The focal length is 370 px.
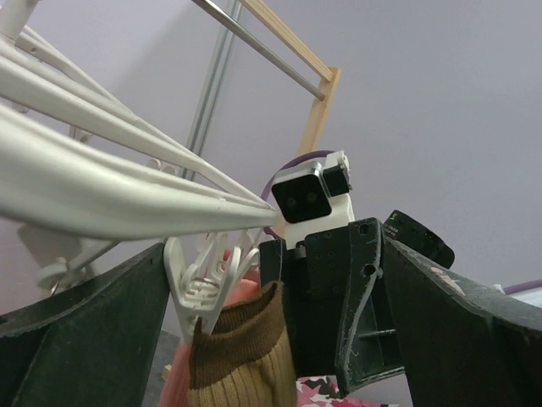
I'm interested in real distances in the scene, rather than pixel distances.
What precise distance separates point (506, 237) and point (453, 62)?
36.1 cm

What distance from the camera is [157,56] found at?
0.654 metres

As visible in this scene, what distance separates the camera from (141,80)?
632 mm

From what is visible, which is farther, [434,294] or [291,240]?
[291,240]

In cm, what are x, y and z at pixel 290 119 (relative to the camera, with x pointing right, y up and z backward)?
(4.4, 18.1, -79.6)

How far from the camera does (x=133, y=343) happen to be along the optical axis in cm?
11.0

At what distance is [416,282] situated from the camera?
0.365 feet

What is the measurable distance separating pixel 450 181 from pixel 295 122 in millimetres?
342

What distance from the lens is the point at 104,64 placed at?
1.794 feet

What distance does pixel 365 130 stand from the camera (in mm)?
759

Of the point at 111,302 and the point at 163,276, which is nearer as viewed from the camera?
the point at 111,302

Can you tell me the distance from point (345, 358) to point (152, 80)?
0.620 metres

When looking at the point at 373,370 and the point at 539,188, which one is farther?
the point at 539,188

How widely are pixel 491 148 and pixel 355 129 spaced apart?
0.267m

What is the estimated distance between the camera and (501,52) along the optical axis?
68.9 cm

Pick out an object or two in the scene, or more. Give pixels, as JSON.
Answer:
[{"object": "brown-and-tan sock", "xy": [246, 361]}]

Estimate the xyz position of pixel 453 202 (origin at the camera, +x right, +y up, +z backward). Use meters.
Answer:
(0.366, 0.002, -0.720)

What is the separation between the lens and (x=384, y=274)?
0.477 feet
